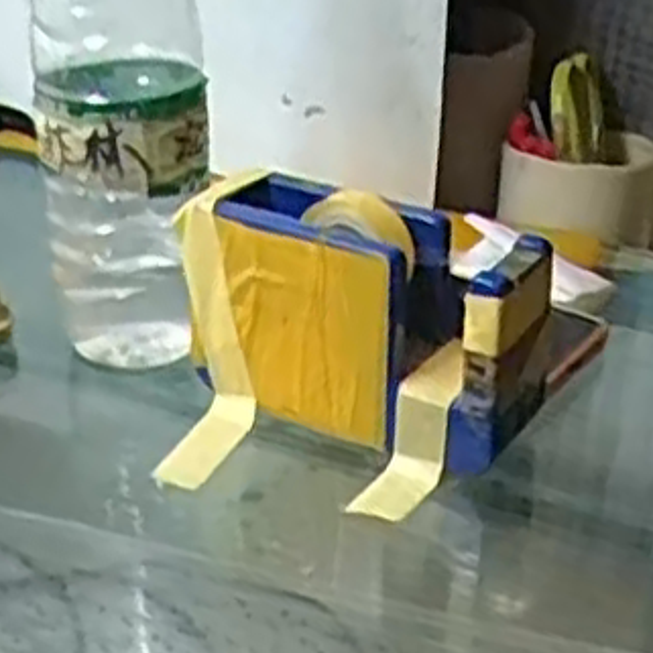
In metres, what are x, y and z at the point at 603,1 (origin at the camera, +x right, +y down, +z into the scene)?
(0.149, -0.175, 0.675)

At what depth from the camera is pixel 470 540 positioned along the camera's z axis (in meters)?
0.46

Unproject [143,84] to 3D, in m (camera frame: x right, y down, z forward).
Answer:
(-0.075, -0.099, 0.523)

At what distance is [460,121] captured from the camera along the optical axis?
67.4 centimetres

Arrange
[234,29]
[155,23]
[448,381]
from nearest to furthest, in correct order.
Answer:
[448,381], [155,23], [234,29]

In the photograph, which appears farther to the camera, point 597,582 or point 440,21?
point 597,582

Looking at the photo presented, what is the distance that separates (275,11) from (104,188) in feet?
0.68

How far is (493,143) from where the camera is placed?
0.68m

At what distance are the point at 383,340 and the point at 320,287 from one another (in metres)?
0.03

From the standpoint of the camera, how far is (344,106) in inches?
26.18

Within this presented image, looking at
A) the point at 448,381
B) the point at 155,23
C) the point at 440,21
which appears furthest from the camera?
the point at 440,21

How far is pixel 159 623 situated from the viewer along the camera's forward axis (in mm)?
639

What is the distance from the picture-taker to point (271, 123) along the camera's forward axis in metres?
0.69

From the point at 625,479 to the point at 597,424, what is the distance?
0.04 metres

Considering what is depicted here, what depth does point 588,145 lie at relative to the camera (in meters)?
0.67

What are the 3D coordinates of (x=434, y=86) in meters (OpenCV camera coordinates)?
(0.054, -0.121, 0.632)

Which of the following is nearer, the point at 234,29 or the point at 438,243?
the point at 438,243

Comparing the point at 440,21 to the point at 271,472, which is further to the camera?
the point at 271,472

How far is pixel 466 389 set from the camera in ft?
1.41

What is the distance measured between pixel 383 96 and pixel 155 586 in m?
0.28

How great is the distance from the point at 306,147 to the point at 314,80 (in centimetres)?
4.4

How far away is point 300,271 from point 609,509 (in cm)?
32.5

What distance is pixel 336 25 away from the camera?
63.9 cm
